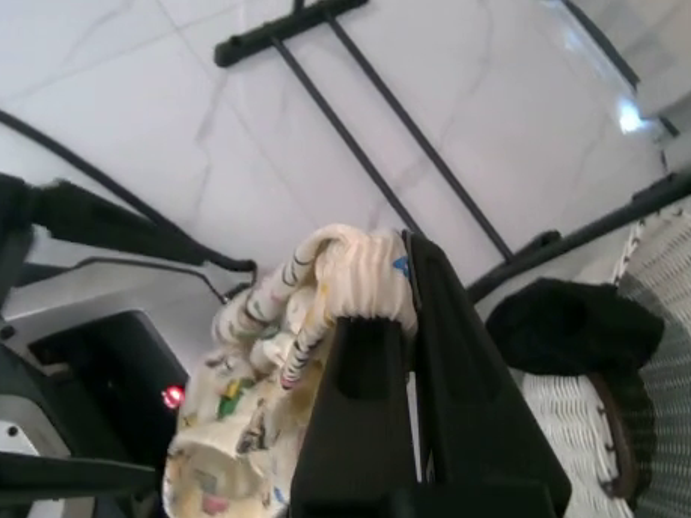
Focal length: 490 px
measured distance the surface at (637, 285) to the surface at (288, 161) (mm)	685
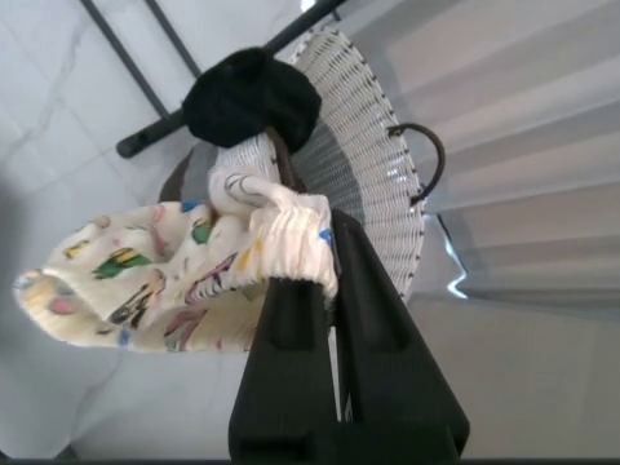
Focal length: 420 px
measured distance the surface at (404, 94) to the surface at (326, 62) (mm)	710
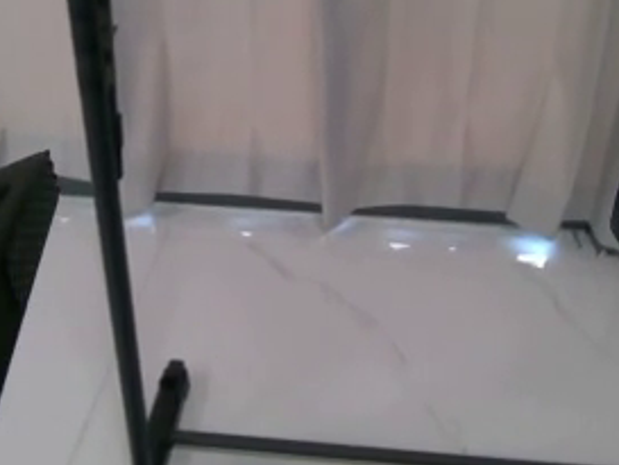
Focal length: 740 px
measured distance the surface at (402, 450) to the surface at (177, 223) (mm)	658
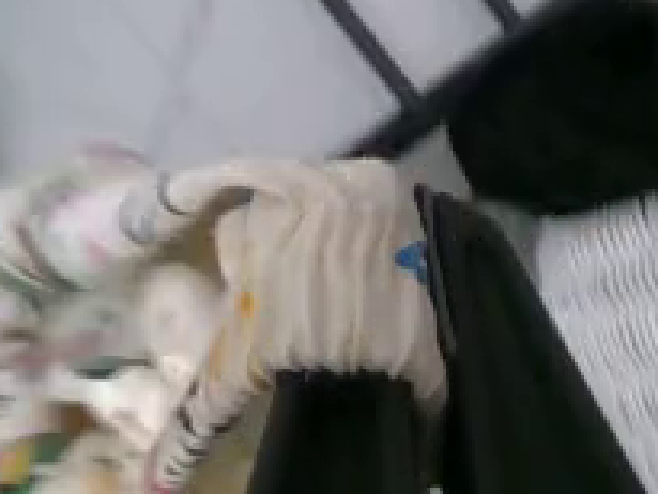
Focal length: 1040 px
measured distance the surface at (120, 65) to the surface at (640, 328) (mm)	546
